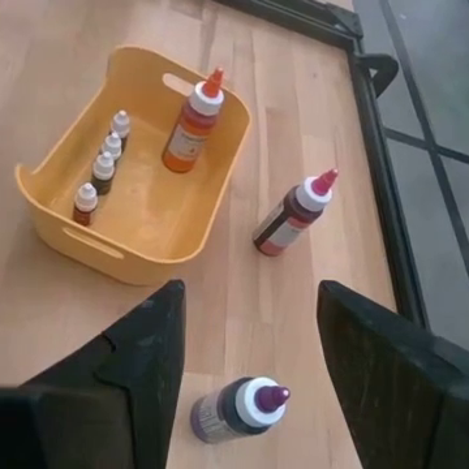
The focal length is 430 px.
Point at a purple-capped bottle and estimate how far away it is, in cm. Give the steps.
Pixel: (240, 411)
Endpoints: (228, 385), (252, 434)
Span in the image = √((252 − 228)² + (434 − 385)²) = 55 px
True span ≈ 3.2 cm
Depth = focal length × true span ÷ span in the image = 430 × 3.2 ÷ 55 = 25.0 cm
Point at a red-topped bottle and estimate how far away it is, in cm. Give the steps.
Pixel: (306, 199)
Endpoints: (285, 197), (311, 223)
Span in the image = √((311 − 285)² + (223 − 197)²) = 37 px
True span ≈ 3.2 cm
Depth = focal length × true span ÷ span in the image = 430 × 3.2 ÷ 37 = 37.2 cm
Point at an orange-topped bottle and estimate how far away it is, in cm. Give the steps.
Pixel: (199, 111)
Endpoints: (182, 112), (213, 127)
Span in the image = √((213 − 182)² + (127 − 112)²) = 34 px
True span ≈ 3.2 cm
Depth = focal length × true span ÷ span in the image = 430 × 3.2 ÷ 34 = 40.5 cm
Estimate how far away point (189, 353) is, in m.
0.35
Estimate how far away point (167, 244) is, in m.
0.39
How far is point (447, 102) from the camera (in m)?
2.48
